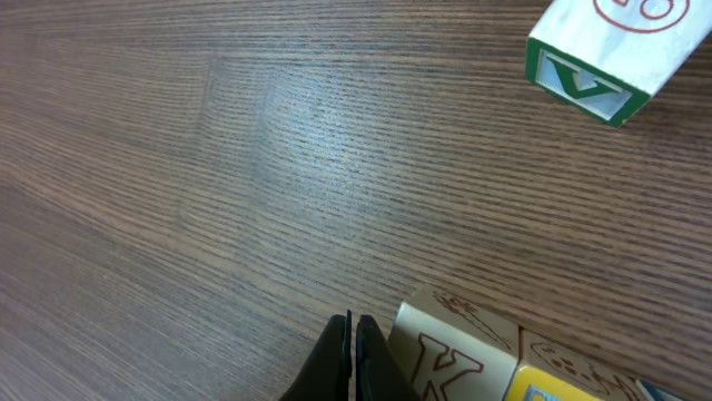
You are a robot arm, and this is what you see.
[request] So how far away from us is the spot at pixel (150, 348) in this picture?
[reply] approximately 0.17 m
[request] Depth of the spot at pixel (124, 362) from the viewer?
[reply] approximately 0.18 m
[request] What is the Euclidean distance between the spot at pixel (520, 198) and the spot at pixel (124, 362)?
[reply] approximately 0.20 m
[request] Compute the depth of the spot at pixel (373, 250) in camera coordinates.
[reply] approximately 0.13 m
